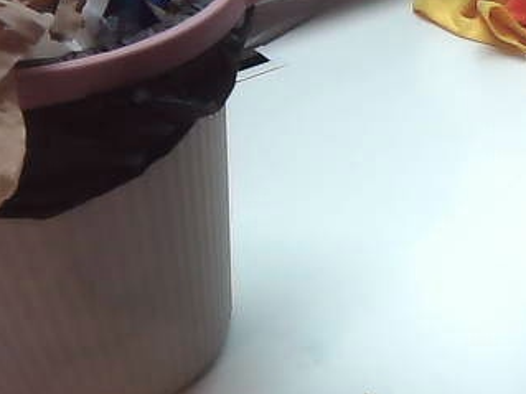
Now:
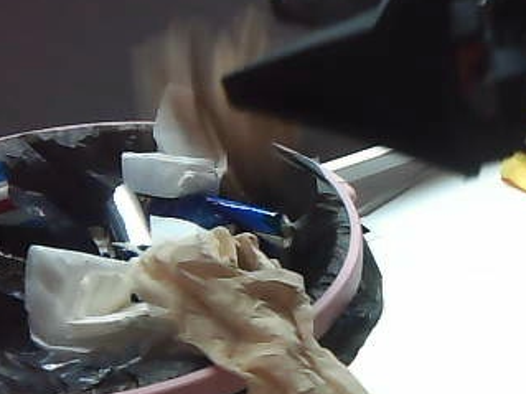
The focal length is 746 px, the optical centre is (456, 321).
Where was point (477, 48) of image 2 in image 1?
out of view
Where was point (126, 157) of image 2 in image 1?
out of view
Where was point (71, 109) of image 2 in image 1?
out of view
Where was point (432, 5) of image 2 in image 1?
out of view
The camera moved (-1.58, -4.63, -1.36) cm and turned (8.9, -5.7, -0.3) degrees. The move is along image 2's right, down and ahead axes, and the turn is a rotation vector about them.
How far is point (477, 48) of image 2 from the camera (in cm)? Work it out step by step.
Same point in image 1: out of view, so can't triangulate
Estimated depth ≈ 20.6 cm
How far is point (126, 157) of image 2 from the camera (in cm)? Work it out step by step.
Same point in image 1: out of view, so can't triangulate
Estimated depth ≈ 40.6 cm
